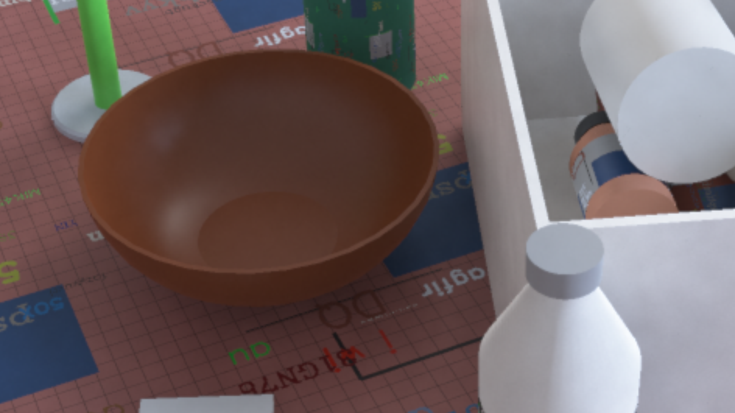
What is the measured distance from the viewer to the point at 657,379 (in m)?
0.739

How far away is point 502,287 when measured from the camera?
2.756ft

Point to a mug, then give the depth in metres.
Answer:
(673, 78), 0.771 metres

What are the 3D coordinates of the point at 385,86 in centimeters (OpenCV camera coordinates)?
(1.0, -6.9, 94.8)

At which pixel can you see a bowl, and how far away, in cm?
(260, 175), 97.5 cm

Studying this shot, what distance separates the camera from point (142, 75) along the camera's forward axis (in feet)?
3.462

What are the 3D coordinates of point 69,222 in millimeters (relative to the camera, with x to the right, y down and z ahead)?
(-173, 9, 959)

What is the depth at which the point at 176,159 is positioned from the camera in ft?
3.163

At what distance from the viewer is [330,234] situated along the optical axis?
3.068 feet

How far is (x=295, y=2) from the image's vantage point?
1129 millimetres

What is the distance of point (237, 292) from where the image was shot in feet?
2.744

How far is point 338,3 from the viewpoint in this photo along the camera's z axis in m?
0.975
